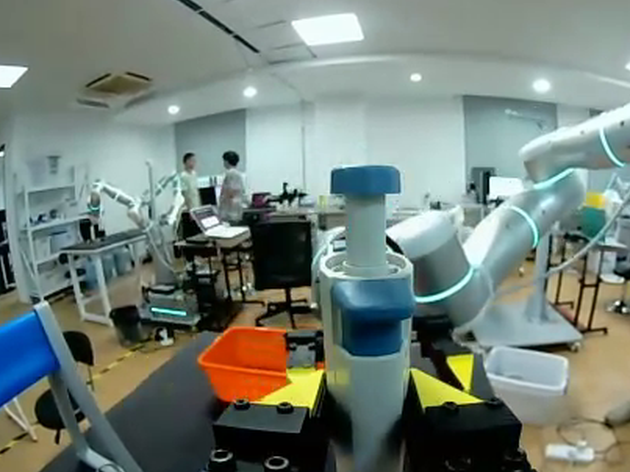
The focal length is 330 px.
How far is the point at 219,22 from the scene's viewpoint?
241.8 centimetres

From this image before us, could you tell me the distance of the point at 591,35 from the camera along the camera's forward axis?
1.868 meters

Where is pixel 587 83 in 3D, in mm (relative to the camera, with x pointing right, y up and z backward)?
(3487, 2120, -2944)

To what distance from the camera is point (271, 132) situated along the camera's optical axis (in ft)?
18.137

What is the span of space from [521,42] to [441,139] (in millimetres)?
2402

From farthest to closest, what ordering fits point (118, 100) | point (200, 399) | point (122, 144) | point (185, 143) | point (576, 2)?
point (185, 143), point (122, 144), point (118, 100), point (576, 2), point (200, 399)

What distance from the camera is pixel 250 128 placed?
560.2 centimetres

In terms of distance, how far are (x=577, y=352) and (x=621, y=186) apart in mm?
3933

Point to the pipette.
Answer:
(368,391)

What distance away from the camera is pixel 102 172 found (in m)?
4.439

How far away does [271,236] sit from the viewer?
7.808 feet

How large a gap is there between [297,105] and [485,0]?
12.429 ft

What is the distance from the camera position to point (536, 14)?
1893 mm

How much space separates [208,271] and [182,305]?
0.430 meters

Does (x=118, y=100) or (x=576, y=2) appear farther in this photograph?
(x=118, y=100)

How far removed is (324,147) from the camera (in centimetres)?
520.7

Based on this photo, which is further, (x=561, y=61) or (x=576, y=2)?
(x=561, y=61)

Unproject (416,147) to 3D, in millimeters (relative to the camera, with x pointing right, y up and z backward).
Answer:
(1591, 1429, -5001)
